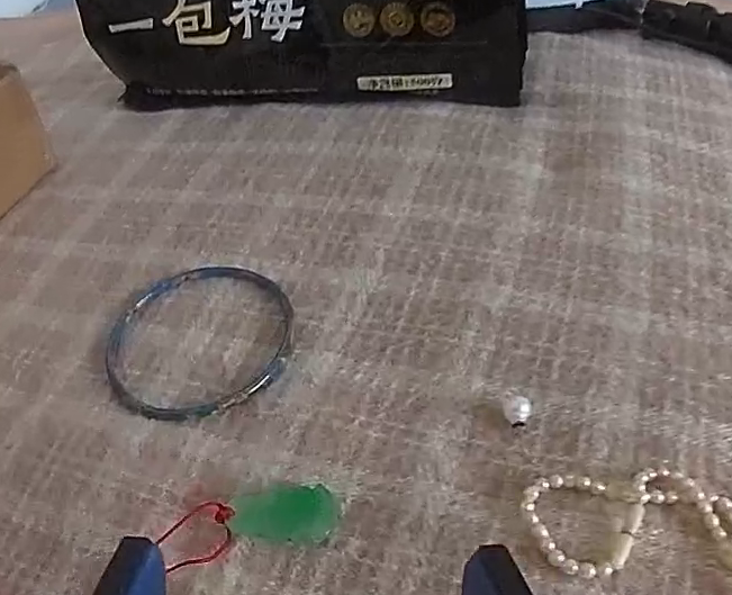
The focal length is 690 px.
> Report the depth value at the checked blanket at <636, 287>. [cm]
23 cm
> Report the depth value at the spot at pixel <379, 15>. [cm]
32 cm
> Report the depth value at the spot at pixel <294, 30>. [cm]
33 cm
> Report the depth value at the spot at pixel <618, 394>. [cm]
20 cm
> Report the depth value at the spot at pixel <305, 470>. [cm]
20 cm
